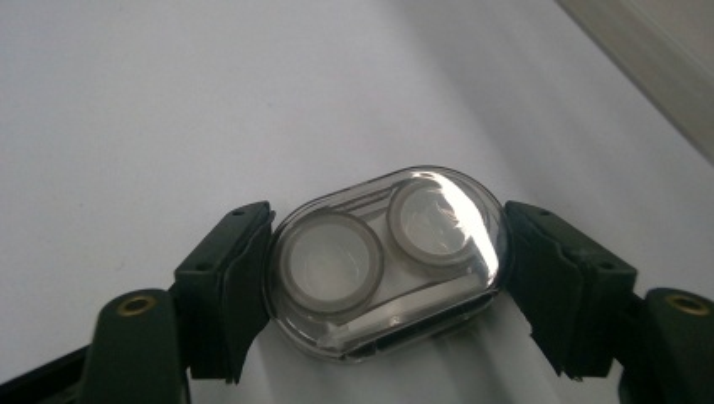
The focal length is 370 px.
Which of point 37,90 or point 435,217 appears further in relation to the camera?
point 37,90

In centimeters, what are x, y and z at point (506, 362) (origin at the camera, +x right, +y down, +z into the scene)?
(3.8, 4.1, 9.4)

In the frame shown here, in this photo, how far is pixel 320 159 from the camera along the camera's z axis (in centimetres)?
12.1

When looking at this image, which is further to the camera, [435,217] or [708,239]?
[708,239]

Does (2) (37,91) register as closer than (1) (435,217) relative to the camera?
No

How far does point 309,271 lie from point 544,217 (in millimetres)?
52

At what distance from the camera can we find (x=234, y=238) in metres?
0.070

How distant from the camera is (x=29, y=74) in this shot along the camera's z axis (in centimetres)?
13.6

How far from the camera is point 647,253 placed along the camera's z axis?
4.22 inches

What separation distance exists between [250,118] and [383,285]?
83 millimetres

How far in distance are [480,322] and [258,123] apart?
0.310ft

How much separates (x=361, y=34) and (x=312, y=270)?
111 millimetres

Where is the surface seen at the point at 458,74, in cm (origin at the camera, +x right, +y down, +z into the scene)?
(3.9, -4.8, 13.8)

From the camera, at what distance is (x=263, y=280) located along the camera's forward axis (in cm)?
7.4

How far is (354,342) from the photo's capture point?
0.068 meters

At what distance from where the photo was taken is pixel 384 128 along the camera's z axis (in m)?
0.126

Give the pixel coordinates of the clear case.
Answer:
[383, 266]

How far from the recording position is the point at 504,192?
0.115m
